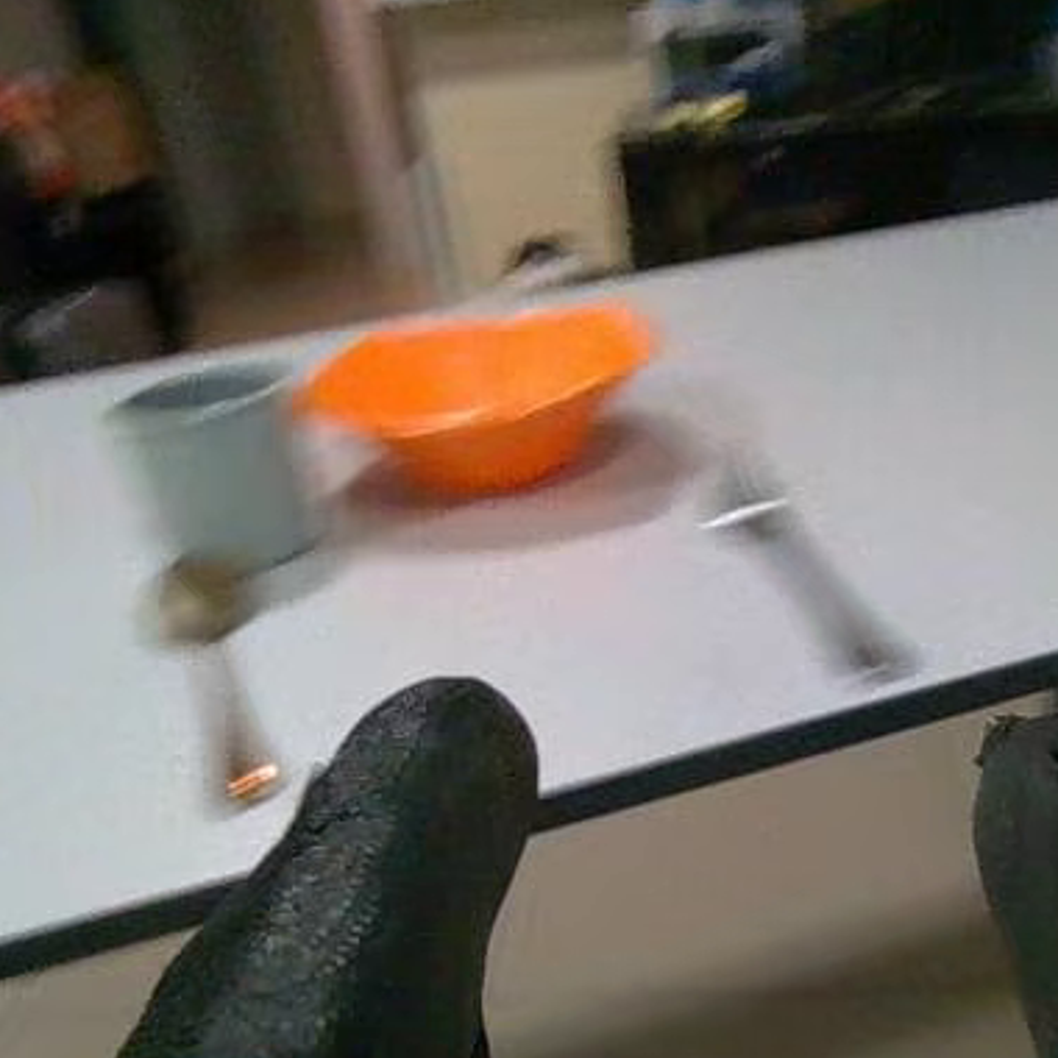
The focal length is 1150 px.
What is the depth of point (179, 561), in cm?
48.9
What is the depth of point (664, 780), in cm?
35.0
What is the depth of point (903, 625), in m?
0.398
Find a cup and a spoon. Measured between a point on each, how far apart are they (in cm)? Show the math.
Cup: at (207, 435), depth ~ 47.5 cm
Spoon: at (199, 599), depth ~ 46.6 cm
Gap across the image ~ 6.9 cm
Depth gap = 47.5 - 46.6 = 0.9 cm
Distance = sqrt(gap across the image**2 + depth gap**2) = sqrt(6.9**2 + 0.9**2) = 7.0 cm
